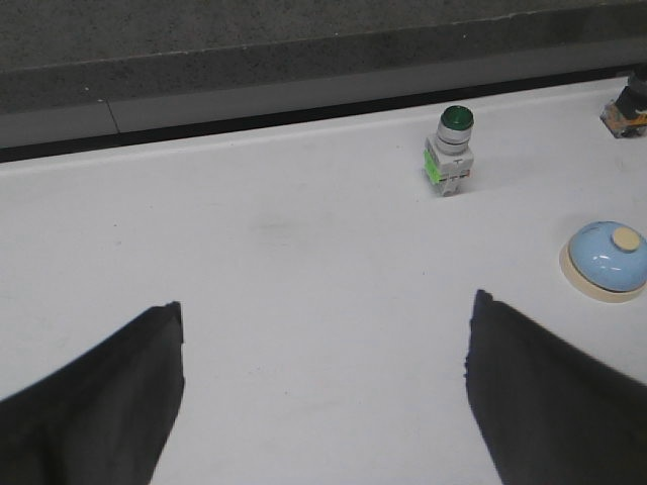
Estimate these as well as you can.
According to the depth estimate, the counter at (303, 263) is 40.5 cm from the camera.
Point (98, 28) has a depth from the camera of 43.5 cm.
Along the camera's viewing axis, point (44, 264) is 40.1 cm out.
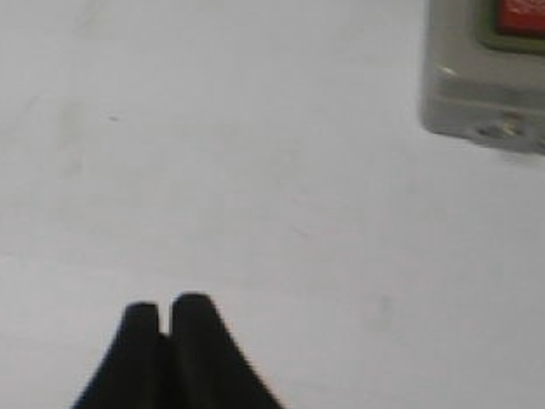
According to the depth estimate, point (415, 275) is 32.5 cm from the camera.
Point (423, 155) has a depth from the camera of 33.9 cm.
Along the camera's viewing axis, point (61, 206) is 33.1 cm out.
